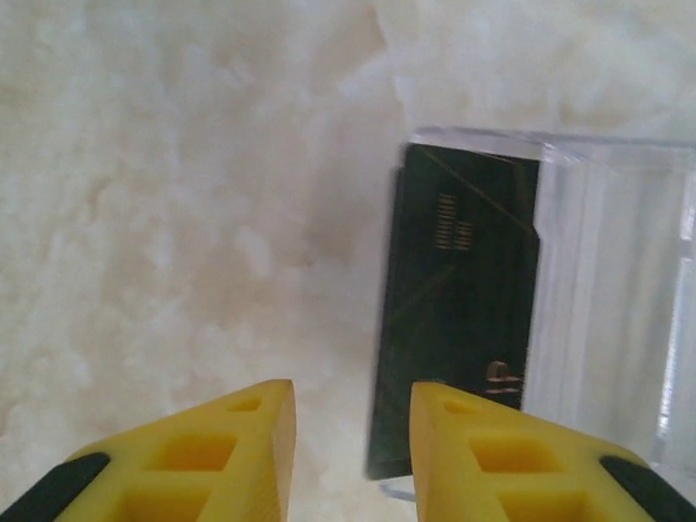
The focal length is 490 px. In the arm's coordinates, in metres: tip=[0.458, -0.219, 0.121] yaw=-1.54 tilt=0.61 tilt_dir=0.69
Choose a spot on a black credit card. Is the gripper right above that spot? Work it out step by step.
Black credit card: at (456, 323)
Spot straight below the gripper: (409, 360)
Gap right in the picture ~ 0.010 m
Gap up in the picture ~ 0.009 m
Picture right, in the arm's axes = (cos(yaw), sin(yaw)) = (cos(-1.54), sin(-1.54)) = (0.031, -1.000)
Picture up, in the arm's axes = (-sin(yaw), cos(yaw)) = (1.000, 0.031)
Move = gap right * picture right + gap up * picture up = 0.010 * (0.031, -1.000) + 0.009 * (1.000, 0.031) = (0.009, -0.010) m
Target = tip + move = (0.458, -0.219) + (0.009, -0.010) = (0.467, -0.229) m
Distance to move = sqrt(0.009**2 + (-0.010)**2) = 0.013 m
Lined up (within 0.02 m)? 0.013 < 0.02, so yes
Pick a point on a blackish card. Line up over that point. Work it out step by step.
Blackish card: at (462, 298)
Spot straight below the gripper: (409, 360)
Gap right in the picture ~ 0.012 m
Gap up in the picture ~ 0.016 m
Picture right, in the arm's axes = (cos(yaw), sin(yaw)) = (cos(-1.54), sin(-1.54)) = (0.031, -1.000)
Picture up, in the arm's axes = (-sin(yaw), cos(yaw)) = (1.000, 0.031)
Move = gap right * picture right + gap up * picture up = 0.012 * (0.031, -1.000) + 0.016 * (1.000, 0.031) = (0.016, -0.012) m
Target = tip + move = (0.458, -0.219) + (0.016, -0.012) = (0.474, -0.231) m
Distance to move = sqrt(0.016**2 + (-0.012)**2) = 0.02000 m
Lined up already (within 0.02 m)? 0.02000 >= 0.02, so no
